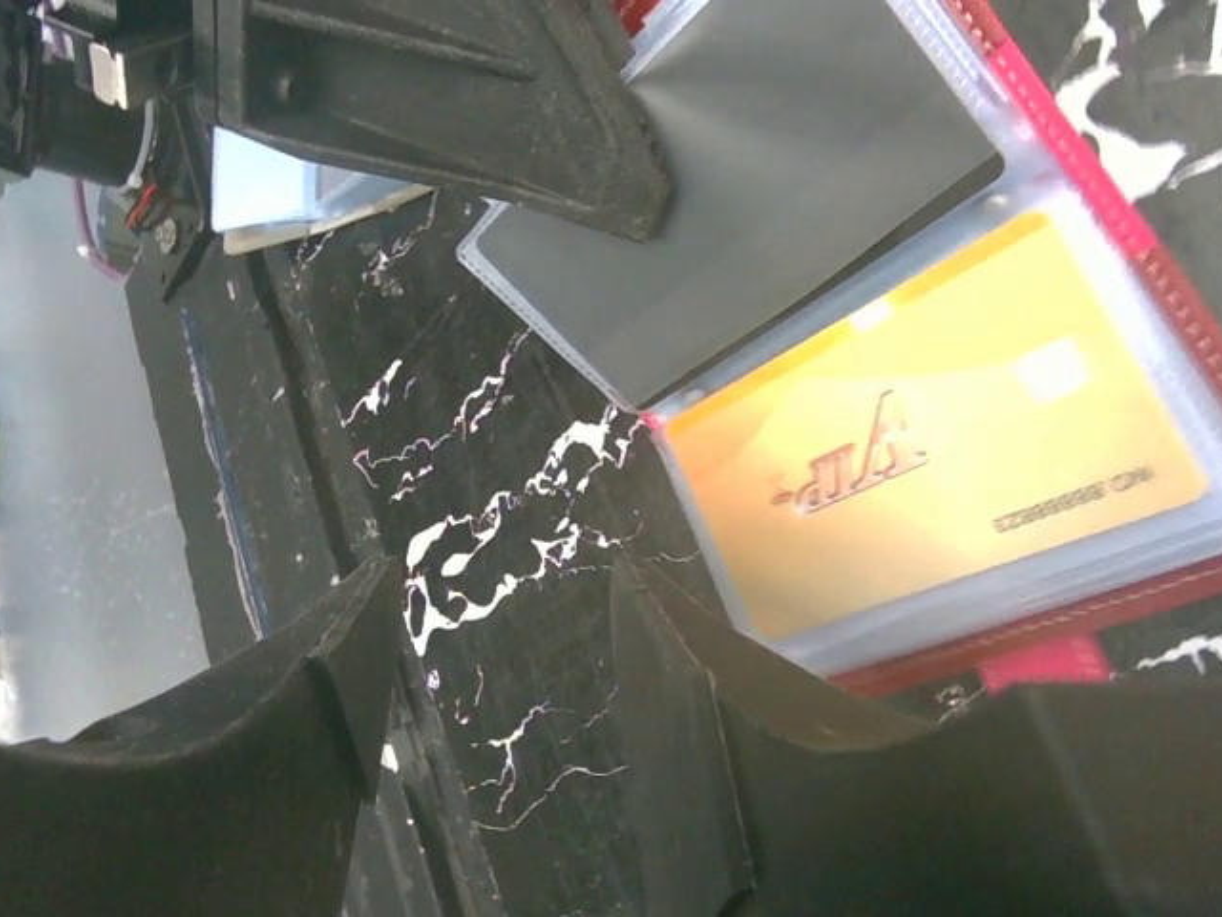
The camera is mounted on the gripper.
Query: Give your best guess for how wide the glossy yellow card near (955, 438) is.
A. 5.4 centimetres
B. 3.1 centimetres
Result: A.
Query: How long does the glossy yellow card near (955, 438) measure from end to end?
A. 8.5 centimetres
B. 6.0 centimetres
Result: A.
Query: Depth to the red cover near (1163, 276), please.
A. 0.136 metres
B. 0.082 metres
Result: A.
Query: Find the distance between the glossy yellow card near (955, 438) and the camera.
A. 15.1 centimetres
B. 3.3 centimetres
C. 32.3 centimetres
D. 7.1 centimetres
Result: A.
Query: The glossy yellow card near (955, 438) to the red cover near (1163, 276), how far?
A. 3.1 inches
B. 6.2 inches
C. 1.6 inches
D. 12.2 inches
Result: C.
